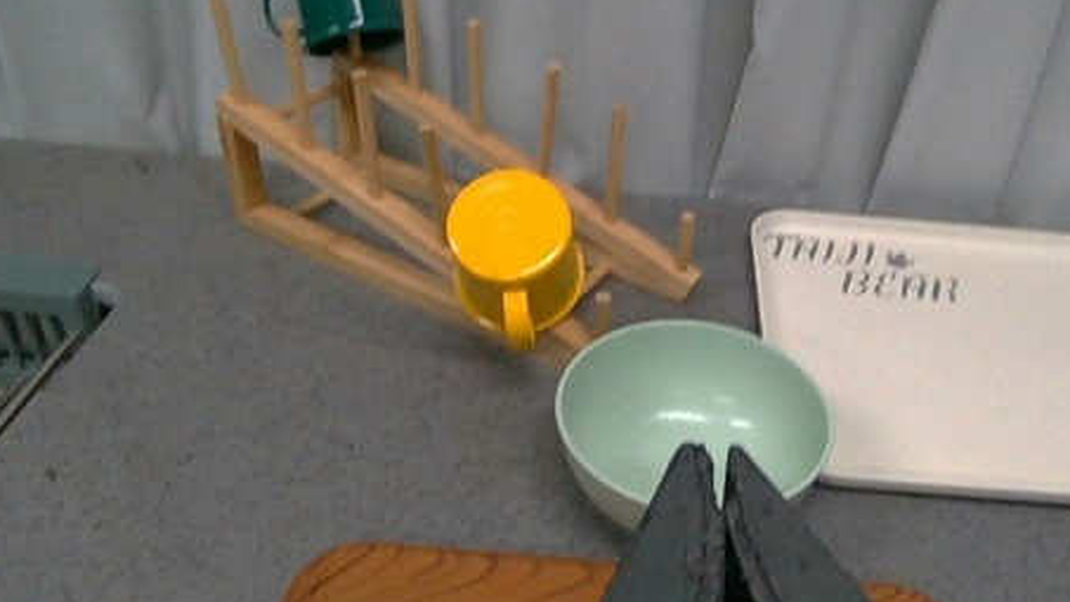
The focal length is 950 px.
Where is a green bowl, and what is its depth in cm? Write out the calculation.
Pixel: (662, 385)
Edges: (562, 439), (820, 393)
Apparent size = √((820 − 562)² + (439 − 393)²) = 262 px
Actual size ≈ 13.4 cm
Distance = focal length × actual size / apparent size = 950 × 13.4 / 262 = 48.6 cm
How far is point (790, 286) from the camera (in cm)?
65.9
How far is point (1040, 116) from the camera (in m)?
0.699
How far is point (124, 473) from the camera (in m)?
0.480
